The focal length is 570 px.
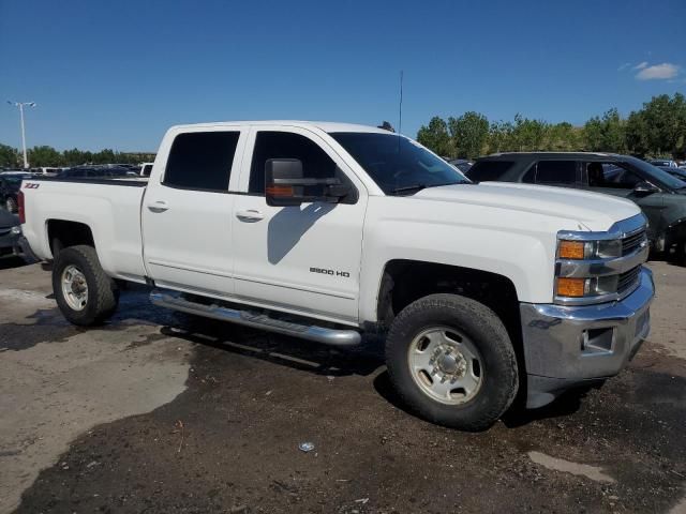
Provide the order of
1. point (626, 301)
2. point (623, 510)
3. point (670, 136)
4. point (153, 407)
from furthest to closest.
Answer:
point (670, 136) → point (153, 407) → point (626, 301) → point (623, 510)

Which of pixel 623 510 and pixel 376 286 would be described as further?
pixel 376 286

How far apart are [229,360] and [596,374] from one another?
3.03 meters

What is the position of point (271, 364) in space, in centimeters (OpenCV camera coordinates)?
(-61, 93, 494)

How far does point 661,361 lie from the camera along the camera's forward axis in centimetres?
501

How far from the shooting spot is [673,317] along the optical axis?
6.34 m

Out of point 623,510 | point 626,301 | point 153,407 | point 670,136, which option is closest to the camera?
point 623,510

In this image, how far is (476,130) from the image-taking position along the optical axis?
6047 centimetres

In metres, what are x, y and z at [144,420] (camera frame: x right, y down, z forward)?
(-1.35, 1.11, 3.89)

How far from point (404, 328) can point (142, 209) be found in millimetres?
2786

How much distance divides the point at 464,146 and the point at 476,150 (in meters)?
1.33

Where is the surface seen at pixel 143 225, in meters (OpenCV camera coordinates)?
(-1.81, -0.29, 5.18)

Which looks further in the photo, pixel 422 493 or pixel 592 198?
pixel 592 198

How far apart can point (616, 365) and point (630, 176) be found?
696 centimetres

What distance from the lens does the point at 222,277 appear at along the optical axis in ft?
15.3

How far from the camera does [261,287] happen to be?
4449 millimetres

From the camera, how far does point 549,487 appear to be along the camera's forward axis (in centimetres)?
307

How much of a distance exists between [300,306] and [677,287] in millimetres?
6017

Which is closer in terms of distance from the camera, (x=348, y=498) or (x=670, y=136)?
(x=348, y=498)

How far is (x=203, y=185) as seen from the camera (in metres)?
4.86

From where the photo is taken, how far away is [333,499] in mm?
2975

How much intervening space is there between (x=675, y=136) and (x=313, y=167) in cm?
6354

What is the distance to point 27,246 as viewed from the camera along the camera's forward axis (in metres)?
6.46
